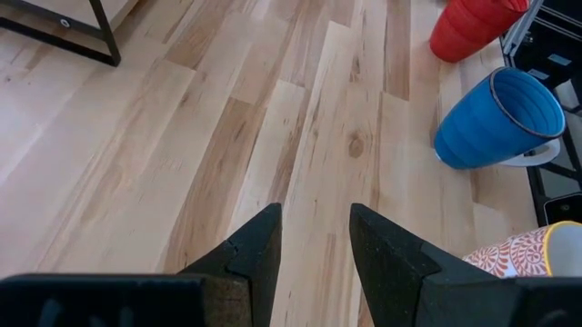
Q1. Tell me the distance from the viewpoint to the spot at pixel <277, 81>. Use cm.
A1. roughly 35.2 cm

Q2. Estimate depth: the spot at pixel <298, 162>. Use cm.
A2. roughly 31.1 cm

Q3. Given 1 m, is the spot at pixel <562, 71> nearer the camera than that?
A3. yes

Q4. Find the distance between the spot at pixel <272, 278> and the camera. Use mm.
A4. roughly 83 mm

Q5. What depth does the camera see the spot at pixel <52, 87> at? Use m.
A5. roughly 0.274 m

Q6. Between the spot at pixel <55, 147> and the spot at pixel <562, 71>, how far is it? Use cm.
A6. roughly 88.2 cm

